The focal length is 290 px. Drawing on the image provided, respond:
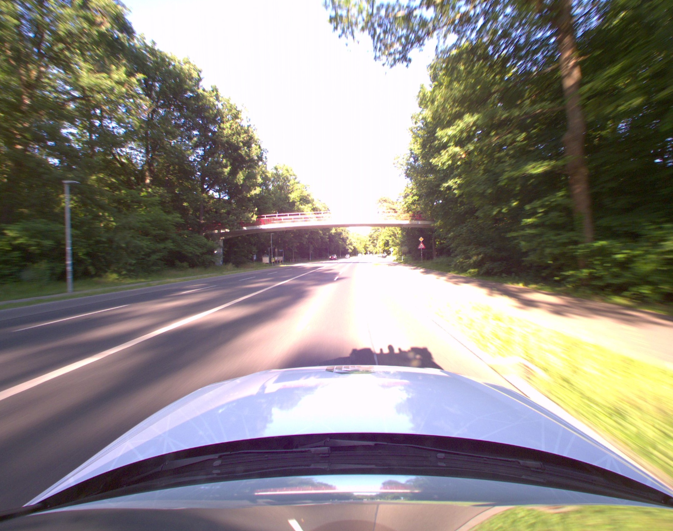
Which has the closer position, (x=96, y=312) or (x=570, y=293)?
(x=96, y=312)

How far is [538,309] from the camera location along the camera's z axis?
24.8 feet

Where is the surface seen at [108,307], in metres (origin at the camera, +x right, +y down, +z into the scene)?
(-6.87, 1.23, 9.19)

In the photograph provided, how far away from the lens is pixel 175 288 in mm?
14083

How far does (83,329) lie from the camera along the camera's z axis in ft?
21.4

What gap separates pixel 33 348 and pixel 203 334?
8.56ft

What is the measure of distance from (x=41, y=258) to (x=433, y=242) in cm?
4160

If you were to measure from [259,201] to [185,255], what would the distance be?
1818 cm

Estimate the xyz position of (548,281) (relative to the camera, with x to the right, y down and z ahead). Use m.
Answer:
(9.14, 0.65, 12.41)

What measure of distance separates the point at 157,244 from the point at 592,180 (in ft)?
91.3

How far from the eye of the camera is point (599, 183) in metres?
10.1

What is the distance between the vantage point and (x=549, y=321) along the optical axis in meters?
6.22

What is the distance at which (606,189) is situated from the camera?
10066 mm

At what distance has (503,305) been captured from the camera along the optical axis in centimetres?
831

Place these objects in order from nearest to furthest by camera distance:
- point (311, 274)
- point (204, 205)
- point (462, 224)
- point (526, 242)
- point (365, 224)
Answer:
point (526, 242) < point (462, 224) < point (311, 274) < point (204, 205) < point (365, 224)

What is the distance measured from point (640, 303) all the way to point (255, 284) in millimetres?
14794

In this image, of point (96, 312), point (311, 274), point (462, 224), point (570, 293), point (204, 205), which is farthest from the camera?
point (204, 205)

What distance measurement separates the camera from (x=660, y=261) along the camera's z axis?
23.8ft

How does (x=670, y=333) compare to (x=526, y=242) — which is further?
(x=526, y=242)

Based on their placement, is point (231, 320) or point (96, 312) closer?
point (231, 320)

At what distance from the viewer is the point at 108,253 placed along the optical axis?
67.2 ft

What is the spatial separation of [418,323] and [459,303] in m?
2.08

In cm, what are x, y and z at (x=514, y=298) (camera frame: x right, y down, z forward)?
(573, 103, 934)
